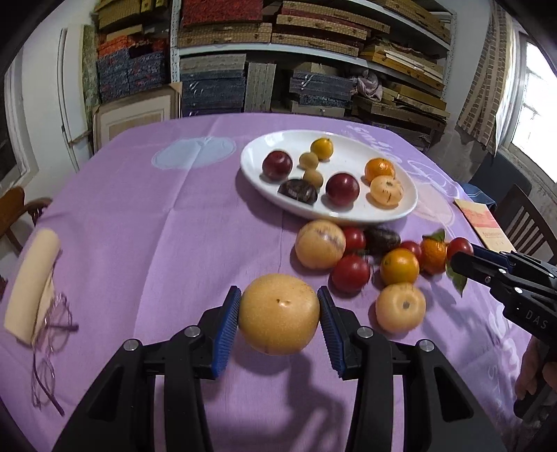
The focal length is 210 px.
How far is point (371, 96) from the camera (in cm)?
114.9
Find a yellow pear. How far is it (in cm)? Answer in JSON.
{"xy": [278, 313], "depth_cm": 9.4}
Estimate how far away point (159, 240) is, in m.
0.20
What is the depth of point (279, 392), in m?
0.12
